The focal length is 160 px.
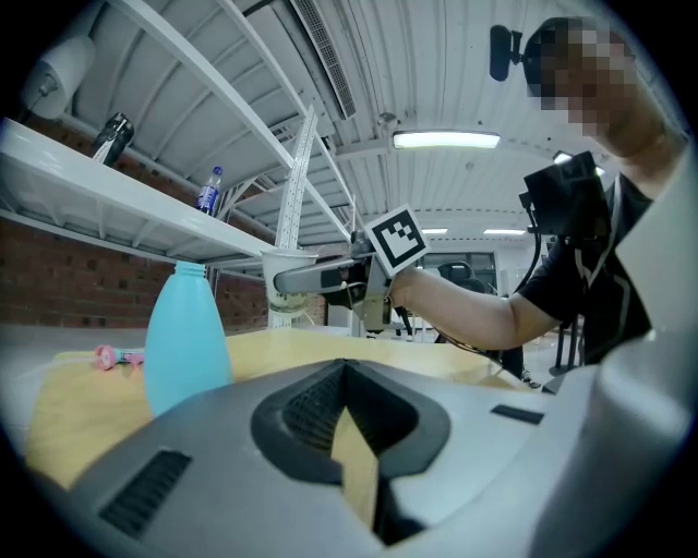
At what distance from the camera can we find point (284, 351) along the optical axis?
33.3 cm

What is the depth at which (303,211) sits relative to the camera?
3.432 ft

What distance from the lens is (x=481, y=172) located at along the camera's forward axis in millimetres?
2015

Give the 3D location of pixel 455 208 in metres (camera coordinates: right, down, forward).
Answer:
(2.387, -1.580, 3.181)

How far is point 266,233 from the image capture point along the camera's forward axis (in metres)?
1.322

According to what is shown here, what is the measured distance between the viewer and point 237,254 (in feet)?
1.868

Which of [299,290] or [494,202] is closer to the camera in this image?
[299,290]

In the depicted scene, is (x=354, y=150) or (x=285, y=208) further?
(x=354, y=150)

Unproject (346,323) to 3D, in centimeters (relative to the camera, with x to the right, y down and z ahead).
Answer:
(-5.0, 66.2, 237.3)

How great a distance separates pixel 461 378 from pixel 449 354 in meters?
0.139

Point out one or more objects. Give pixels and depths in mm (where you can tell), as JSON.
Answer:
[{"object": "cup", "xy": [286, 302], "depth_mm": 205}, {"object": "bottle", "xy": [184, 342]}]

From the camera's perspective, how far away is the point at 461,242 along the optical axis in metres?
4.470

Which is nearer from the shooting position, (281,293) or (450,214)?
(281,293)

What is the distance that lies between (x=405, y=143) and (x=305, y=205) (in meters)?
1.371

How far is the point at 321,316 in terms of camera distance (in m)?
2.431

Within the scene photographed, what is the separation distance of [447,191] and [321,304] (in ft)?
10.192

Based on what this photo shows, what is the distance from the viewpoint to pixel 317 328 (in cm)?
136.2

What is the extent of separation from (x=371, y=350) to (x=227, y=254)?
64.7cm
